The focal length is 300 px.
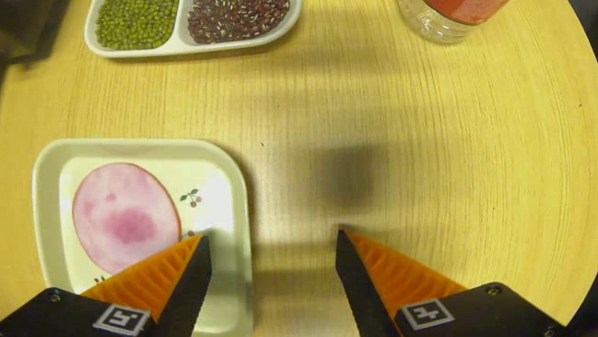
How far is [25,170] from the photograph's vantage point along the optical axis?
6.16 inches

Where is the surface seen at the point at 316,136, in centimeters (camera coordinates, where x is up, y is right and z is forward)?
(2.0, 1.0, 16.0)

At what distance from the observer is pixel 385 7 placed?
16.5cm

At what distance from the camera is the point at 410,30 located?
0.165m

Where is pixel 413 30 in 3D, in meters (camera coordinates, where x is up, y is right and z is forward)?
(0.097, 0.079, 0.164)

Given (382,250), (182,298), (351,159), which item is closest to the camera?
(182,298)

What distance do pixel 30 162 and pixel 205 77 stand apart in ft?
0.529

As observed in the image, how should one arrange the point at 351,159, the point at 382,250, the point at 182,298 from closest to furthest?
1. the point at 182,298
2. the point at 382,250
3. the point at 351,159

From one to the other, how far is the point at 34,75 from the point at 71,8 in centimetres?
7.5

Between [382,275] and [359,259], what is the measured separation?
0.018m

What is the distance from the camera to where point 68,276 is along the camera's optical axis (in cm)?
15.1

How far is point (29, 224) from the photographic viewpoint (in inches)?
6.10

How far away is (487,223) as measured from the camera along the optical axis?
0.526ft

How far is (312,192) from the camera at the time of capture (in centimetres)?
15.9

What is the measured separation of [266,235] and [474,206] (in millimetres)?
126

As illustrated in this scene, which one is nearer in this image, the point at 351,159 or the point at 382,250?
the point at 382,250

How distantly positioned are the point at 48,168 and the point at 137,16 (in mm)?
135

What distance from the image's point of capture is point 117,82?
159mm

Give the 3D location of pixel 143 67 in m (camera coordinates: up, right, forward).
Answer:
(0.071, -0.101, 0.160)

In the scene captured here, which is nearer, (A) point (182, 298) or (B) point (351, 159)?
(A) point (182, 298)

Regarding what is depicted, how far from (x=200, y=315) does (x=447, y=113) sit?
20.4 centimetres

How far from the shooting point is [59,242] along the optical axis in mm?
152
